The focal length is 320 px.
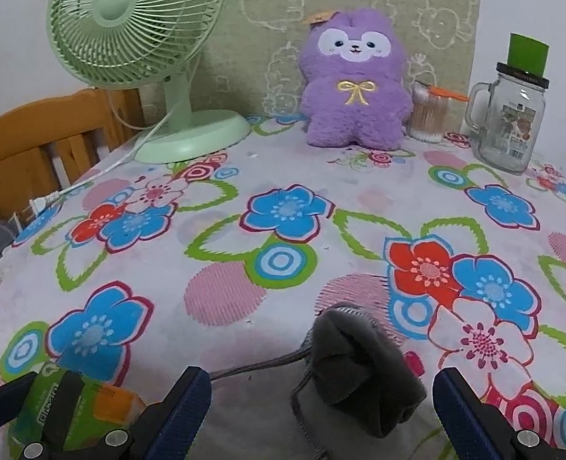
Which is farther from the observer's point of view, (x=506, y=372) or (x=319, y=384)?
(x=506, y=372)

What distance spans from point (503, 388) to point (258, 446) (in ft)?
0.438

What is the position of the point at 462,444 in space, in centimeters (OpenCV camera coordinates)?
(5.3, 6.3, 7.0)

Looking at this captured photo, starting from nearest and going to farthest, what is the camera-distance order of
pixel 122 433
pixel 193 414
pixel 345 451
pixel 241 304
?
pixel 122 433
pixel 193 414
pixel 345 451
pixel 241 304

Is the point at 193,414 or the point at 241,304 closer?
the point at 193,414

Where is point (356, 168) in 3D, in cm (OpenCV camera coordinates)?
(7.8, -6.8, 33.9)

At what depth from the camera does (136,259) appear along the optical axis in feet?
0.779

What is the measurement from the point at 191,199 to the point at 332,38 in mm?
272

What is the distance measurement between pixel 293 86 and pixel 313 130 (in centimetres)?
15.7

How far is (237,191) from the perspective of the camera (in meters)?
0.307

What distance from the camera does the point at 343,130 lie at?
0.373 meters

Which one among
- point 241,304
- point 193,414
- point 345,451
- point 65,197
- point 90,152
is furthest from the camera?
point 90,152

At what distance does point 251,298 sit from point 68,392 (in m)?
0.122

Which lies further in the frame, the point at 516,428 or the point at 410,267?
the point at 410,267

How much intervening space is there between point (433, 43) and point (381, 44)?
0.400 ft

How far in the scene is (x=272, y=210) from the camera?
27.7 cm

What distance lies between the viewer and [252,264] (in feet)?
0.728

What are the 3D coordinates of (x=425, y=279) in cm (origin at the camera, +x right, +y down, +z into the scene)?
(9.5, 3.1, 19.9)

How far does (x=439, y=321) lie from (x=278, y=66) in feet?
1.493

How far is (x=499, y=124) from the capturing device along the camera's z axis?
328 millimetres

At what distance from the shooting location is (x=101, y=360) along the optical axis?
0.162 metres

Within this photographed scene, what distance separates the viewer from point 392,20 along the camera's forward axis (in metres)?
0.397

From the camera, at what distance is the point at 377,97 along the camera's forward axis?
1.157ft
